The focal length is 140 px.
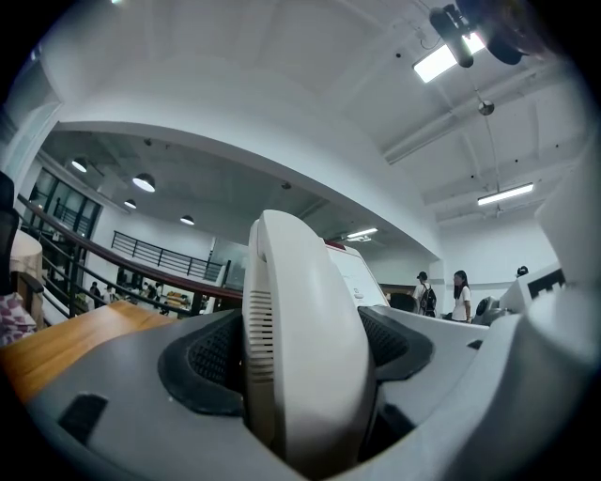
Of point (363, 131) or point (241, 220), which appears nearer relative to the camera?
point (363, 131)

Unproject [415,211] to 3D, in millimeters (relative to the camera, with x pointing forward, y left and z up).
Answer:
(2470, -2401, 581)

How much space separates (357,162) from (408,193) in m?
1.537

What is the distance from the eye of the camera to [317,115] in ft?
5.358

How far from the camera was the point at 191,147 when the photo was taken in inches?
41.47

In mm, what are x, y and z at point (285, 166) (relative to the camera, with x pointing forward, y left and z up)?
(1273, 152, 703)

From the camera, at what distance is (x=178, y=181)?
155.94 inches

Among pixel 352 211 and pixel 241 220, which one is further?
pixel 241 220

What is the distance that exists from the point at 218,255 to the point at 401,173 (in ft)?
24.591

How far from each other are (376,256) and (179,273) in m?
8.361

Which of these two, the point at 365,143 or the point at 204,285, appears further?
the point at 365,143

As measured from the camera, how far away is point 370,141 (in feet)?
6.735

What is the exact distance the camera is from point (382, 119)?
168.5 centimetres

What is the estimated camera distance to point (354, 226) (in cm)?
525.0

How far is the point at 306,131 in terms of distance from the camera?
4.933 ft

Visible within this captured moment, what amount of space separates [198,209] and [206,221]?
629 millimetres

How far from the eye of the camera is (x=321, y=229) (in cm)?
625.1
